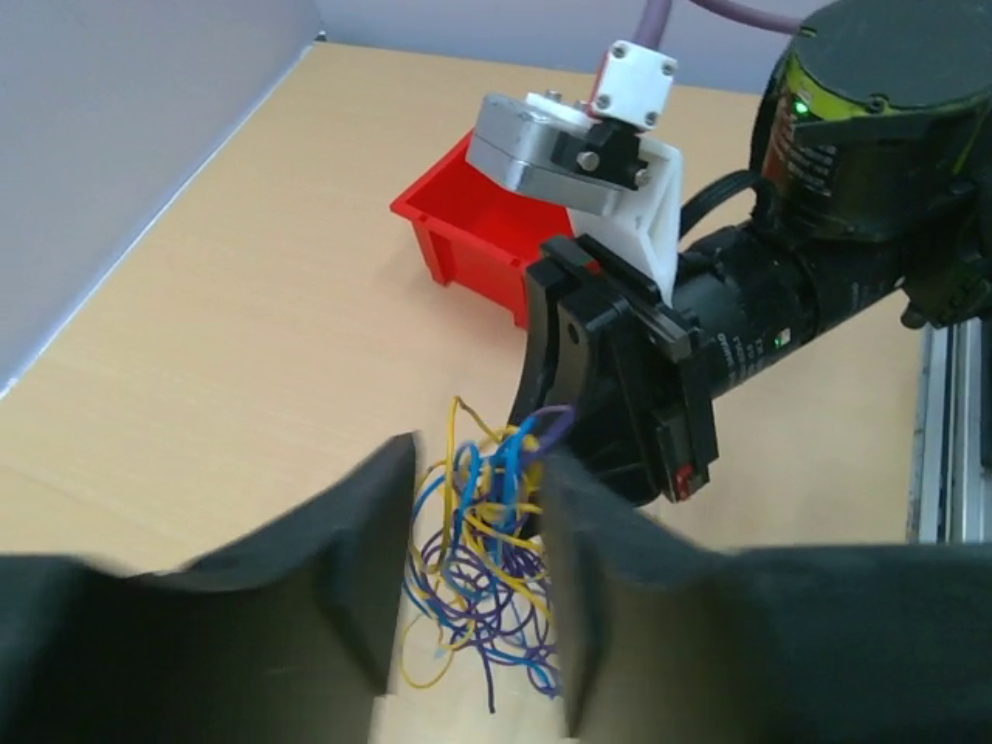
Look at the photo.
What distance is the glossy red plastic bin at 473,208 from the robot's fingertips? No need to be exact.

Roughly 17 in.

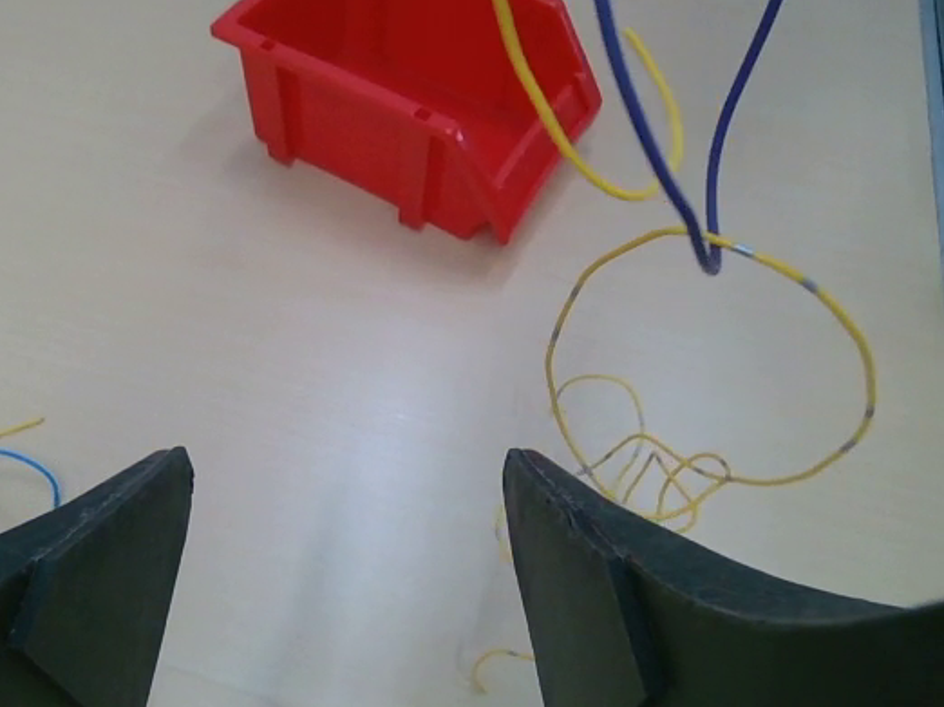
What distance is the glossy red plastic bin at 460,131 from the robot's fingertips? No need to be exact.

Roughly 9 in.

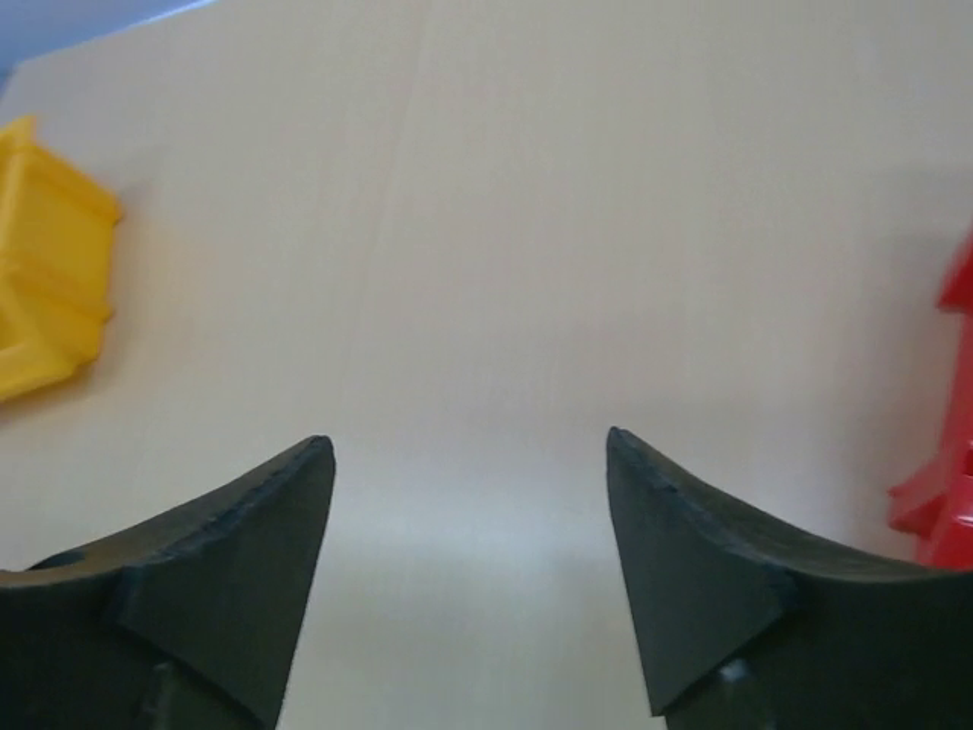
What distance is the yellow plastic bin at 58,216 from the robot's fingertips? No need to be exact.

Roughly 15 in.

